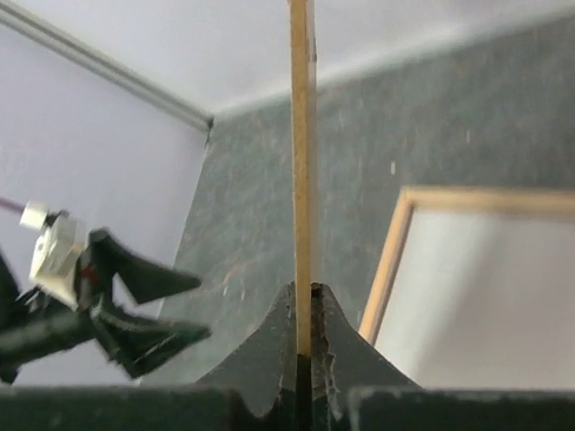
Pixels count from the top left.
Operator: which is deeper the spot at pixel (556, 125) or the spot at pixel (185, 256)
Robot: The spot at pixel (185, 256).
Operator: Which is the more distant of the spot at pixel (246, 165) and the spot at pixel (496, 153)?
Robot: The spot at pixel (246, 165).
Operator: Is the spot at pixel (477, 15) nearer than 1.4 m to the camera or not?
Robot: Yes.
Operator: Where along the depth axis is the spot at pixel (231, 331), counting from the camera (metres)?
Robot: About 0.724 m.
Operator: I'd like the distance from the camera to the spot at pixel (28, 191). [metres]
Robot: About 0.853 m.
